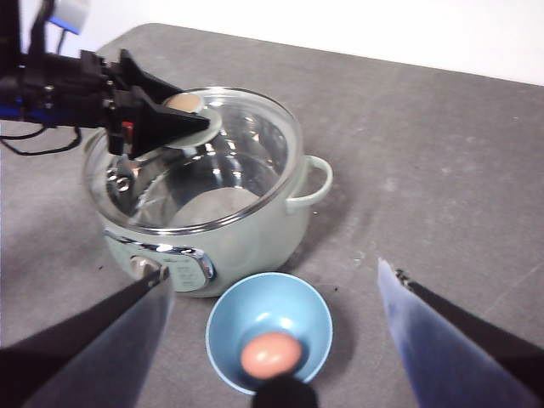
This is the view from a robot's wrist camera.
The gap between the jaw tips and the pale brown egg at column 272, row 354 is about 10 inches.
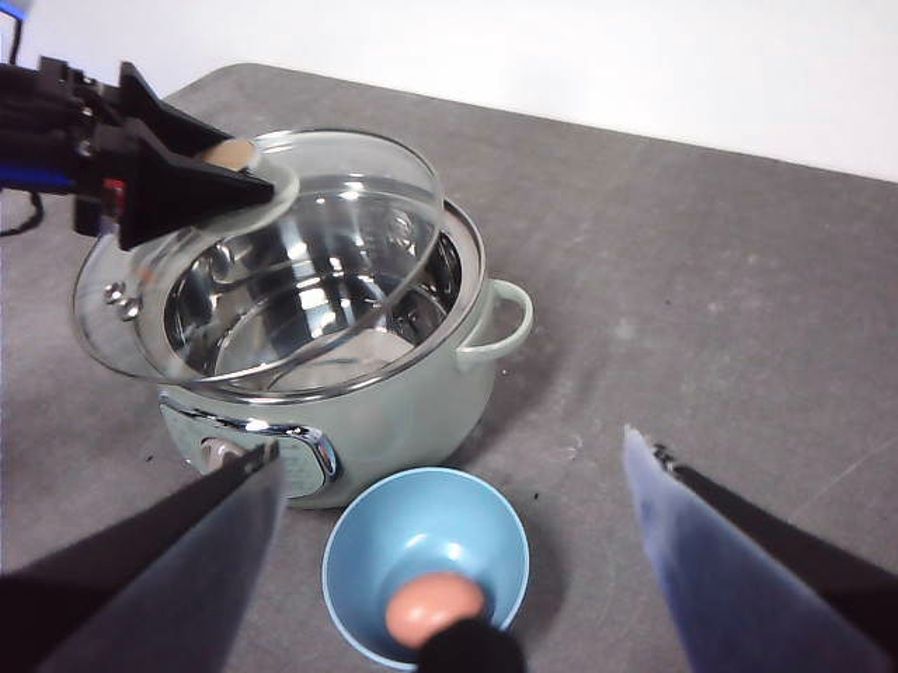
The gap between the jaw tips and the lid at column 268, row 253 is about 16 inches.
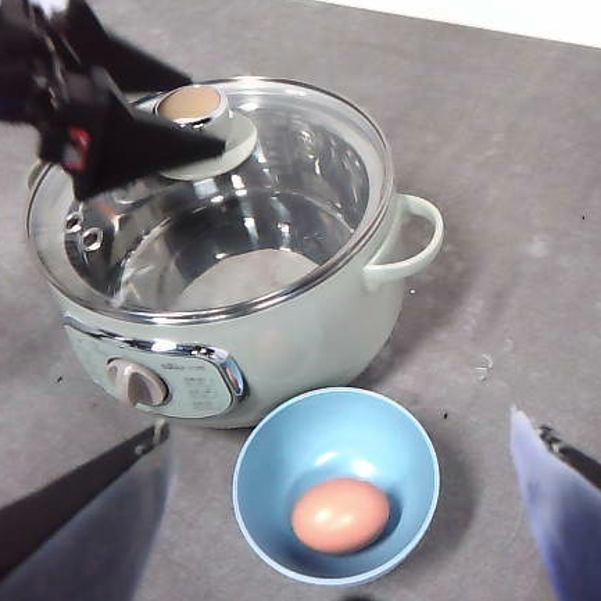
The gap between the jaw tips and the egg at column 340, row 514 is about 10 inches.
